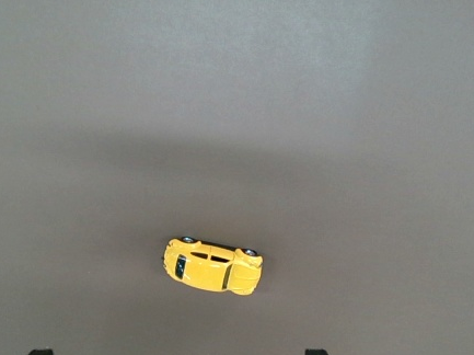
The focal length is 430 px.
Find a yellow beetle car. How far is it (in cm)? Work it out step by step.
Location: (209, 266)
Edges: (163, 256), (260, 276)
Apparent size = √((260 - 163)² + (276 - 256)²) = 99 px
Physical size ≈ 10.4 cm
Depth = focal length · physical size / apparent size = 430 · 10.4 / 99 = 45.2 cm
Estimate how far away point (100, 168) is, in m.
0.446
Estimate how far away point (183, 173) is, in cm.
44.5
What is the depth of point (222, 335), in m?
0.494
